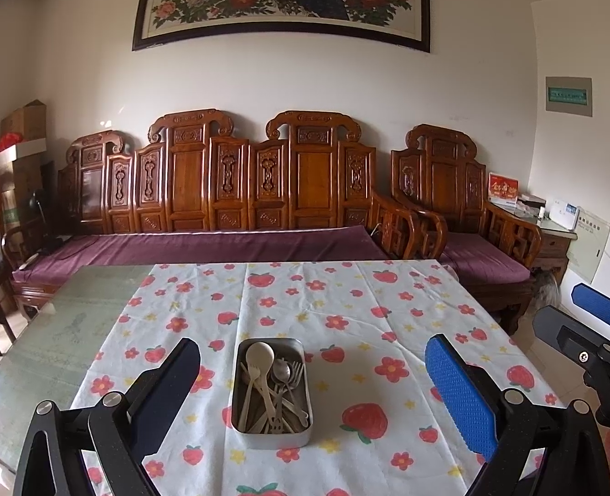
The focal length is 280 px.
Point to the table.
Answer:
(54, 341)

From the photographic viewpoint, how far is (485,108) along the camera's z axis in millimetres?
1445

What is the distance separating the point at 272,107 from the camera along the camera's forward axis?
142.2 centimetres

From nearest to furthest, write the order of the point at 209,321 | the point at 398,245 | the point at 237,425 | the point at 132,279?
1. the point at 237,425
2. the point at 209,321
3. the point at 132,279
4. the point at 398,245

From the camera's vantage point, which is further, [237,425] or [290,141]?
[290,141]

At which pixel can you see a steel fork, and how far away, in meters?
(296, 371), 0.485 meters

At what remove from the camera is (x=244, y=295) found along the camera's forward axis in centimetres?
73.8

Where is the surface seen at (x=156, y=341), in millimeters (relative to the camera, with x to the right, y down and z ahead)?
(-340, 207, 549)

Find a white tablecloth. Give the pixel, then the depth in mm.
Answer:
(359,315), 677 mm

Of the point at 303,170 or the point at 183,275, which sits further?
the point at 303,170

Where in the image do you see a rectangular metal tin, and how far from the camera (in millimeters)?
(274, 391), 439 millimeters

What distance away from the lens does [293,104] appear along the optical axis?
142.3cm

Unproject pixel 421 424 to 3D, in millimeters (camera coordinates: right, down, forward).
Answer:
(198, 301, 382)

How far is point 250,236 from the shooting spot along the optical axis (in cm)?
140.9

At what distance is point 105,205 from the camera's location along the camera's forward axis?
1414 mm

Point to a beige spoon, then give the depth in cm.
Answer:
[259,358], 49.6 cm

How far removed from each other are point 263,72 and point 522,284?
179.8 centimetres

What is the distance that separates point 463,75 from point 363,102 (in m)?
0.763

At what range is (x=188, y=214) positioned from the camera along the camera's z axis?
147.6 centimetres

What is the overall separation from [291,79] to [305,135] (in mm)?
347

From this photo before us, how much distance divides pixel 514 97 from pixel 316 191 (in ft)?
5.513

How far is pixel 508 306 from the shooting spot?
3.893 feet

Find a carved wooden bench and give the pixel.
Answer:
(240, 187)
